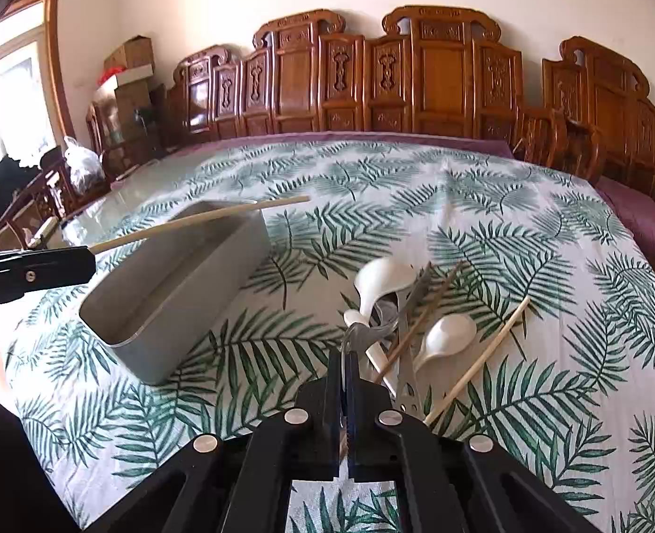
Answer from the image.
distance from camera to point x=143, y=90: 143.4cm
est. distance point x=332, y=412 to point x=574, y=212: 48.7cm
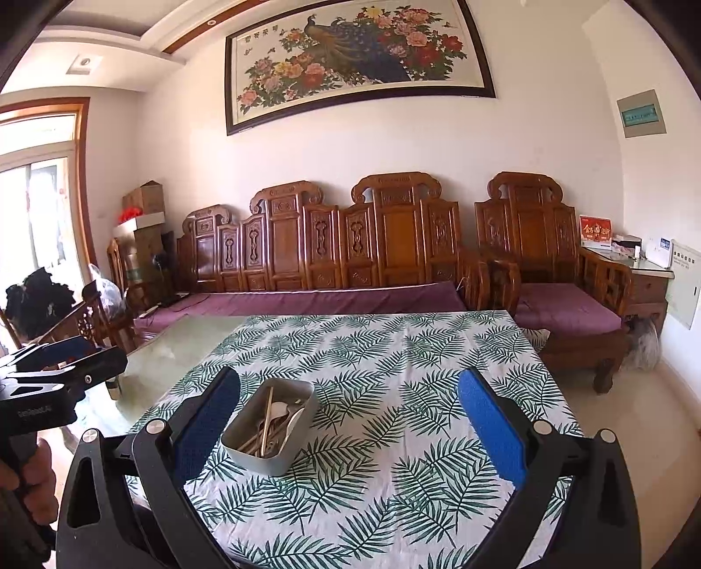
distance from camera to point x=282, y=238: 164.1cm
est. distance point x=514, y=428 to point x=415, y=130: 163.1cm
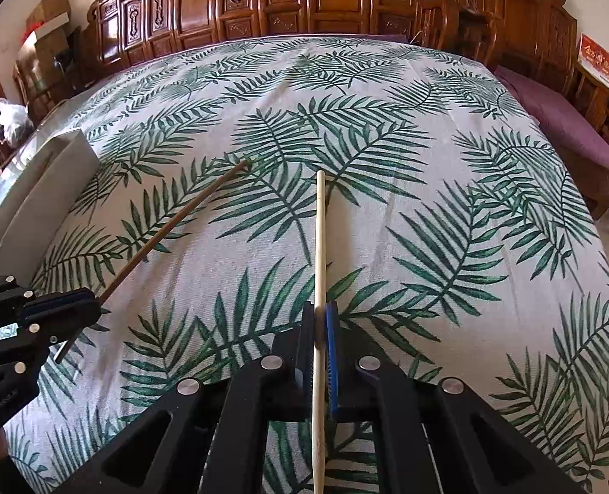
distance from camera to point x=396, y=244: 14.7cm
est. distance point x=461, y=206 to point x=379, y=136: 9.1cm
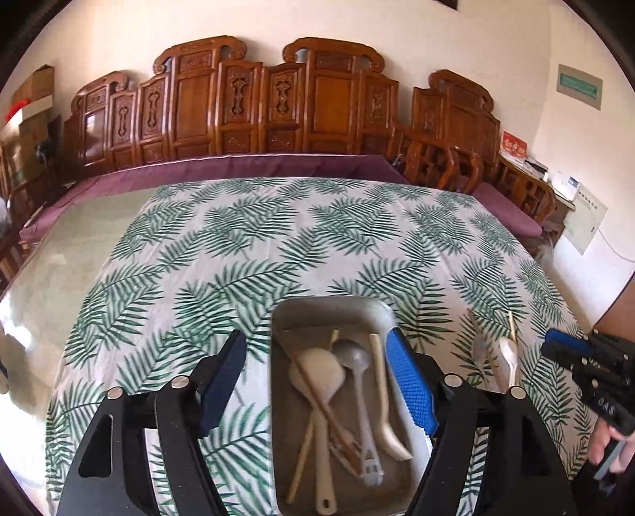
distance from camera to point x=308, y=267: 34.8cm
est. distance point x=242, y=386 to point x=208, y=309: 10.8cm
